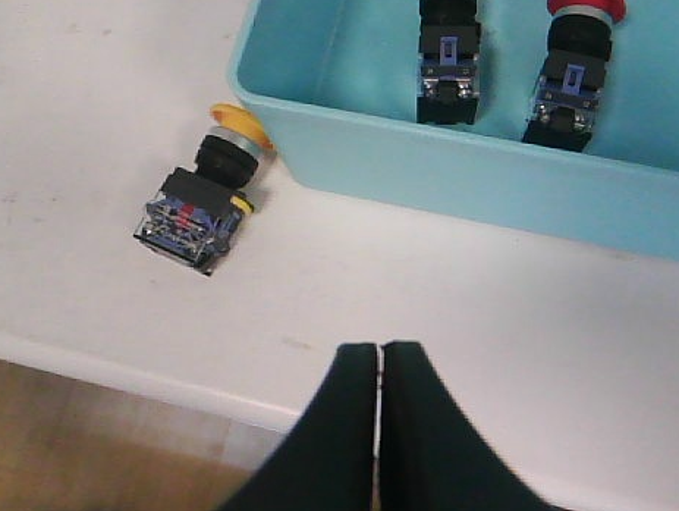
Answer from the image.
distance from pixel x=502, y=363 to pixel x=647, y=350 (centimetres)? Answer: 6.8 centimetres or so.
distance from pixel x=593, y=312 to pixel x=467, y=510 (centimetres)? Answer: 29.2 centimetres or so.
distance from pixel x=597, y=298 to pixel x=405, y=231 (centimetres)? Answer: 9.8 centimetres or so.
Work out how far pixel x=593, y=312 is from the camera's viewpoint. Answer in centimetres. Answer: Looks like 34.1 centimetres.
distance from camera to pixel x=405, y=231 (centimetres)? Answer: I'd say 36.0 centimetres.
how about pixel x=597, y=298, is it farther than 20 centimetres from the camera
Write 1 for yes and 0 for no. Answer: 1
